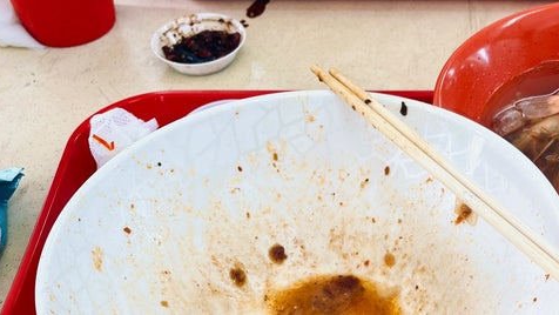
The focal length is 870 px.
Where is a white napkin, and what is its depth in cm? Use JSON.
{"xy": [115, 133], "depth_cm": 45.6}
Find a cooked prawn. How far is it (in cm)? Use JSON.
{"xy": [545, 105], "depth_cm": 49.4}
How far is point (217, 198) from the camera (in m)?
0.42
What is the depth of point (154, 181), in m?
0.41
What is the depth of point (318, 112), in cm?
42.2
